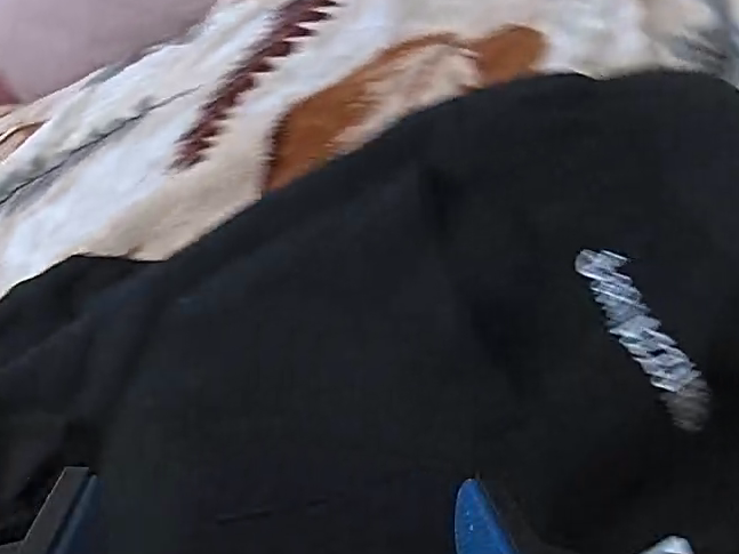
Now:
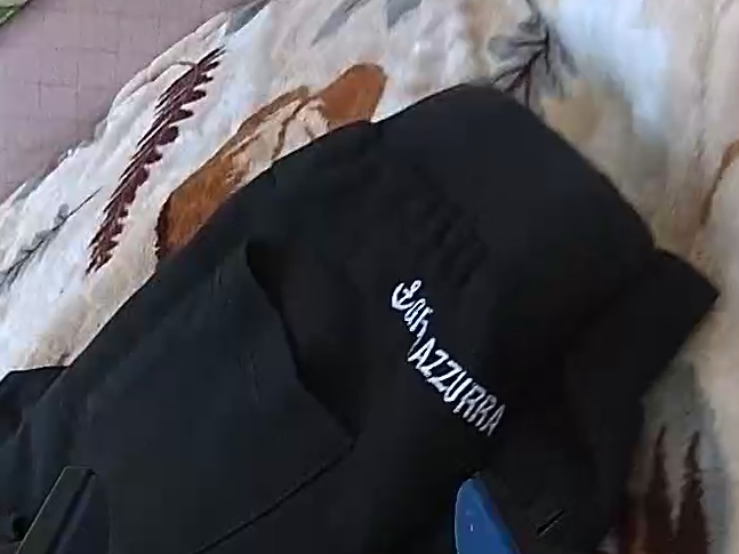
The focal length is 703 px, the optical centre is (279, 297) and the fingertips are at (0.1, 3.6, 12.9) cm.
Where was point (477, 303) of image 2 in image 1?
[703, 289]
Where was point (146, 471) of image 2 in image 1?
[252, 395]
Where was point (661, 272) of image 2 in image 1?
out of view
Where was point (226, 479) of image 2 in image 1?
[357, 424]
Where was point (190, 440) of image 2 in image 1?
[316, 371]
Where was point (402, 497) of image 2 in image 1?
[575, 484]
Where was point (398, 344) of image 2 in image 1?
[592, 315]
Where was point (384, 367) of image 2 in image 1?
[570, 337]
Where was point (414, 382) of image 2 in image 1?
[609, 358]
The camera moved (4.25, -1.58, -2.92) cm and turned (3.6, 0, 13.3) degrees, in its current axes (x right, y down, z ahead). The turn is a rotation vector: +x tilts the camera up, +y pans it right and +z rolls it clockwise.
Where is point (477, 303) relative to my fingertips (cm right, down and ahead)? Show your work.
In image 1: (703, 289)
Lens distortion: too large to triangulate
Depth ≈ 16.5 cm
Right of the camera ≈ 4.8 cm
Down from the camera ≈ 0.2 cm
From the fingertips = (right, down, depth) − fingertips = (4.8, 0.2, 16.5) − (0.1, 3.6, 12.9) = (4.7, -3.4, 3.6) cm
Is that point where the fingertips would close? no
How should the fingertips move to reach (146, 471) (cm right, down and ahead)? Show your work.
In image 1: (252, 395)
Lens distortion: small
Corrected for the turn = (252, 395) rotated by (-3.6, 0, -13.3) degrees = (280, 444)
Disparity in x = 280 − 146 = 134 px
Pixels from centre = 280 − 279 = 1 px
Depth = (focal length × move right − pixels from centre × move ahead) / disparity = (703 × 4.25 − 1 × (-2.92)) / 134 = (2987.75 − (-2.92)) / 134 = 2990.67 / 134 = 22.3 cm
Right of the camera ≈ -4.4 cm
Down from the camera ≈ 5.7 cm
From the fingertips = (right, down, depth) − fingertips = (-4.4, 5.7, 22.3) − (0.1, 3.6, 12.9) = (-4.5, 2.1, 9.4) cm
Is that point where the fingertips would close? no
